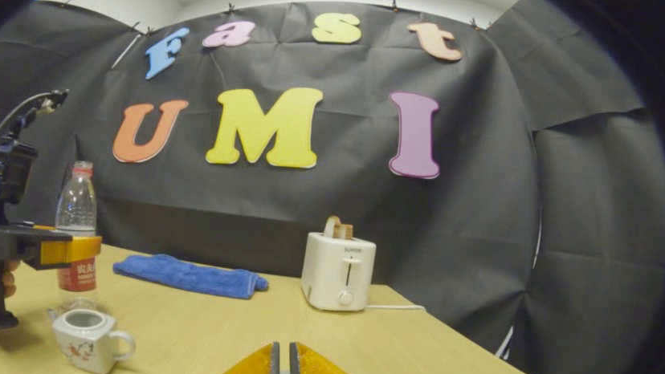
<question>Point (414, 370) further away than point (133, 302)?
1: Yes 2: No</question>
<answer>2</answer>
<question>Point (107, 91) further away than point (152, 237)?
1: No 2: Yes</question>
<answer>2</answer>
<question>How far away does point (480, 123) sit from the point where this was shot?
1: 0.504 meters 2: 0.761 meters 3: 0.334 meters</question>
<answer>2</answer>
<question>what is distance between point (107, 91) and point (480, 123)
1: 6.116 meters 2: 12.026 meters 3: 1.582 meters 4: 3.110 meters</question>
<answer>3</answer>
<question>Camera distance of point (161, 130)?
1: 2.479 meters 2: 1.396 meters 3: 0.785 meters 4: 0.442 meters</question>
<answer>3</answer>
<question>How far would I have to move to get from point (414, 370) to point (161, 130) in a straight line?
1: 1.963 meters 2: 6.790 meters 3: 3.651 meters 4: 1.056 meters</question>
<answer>4</answer>
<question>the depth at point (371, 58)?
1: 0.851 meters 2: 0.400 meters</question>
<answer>1</answer>
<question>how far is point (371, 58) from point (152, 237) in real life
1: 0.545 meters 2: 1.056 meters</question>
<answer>2</answer>
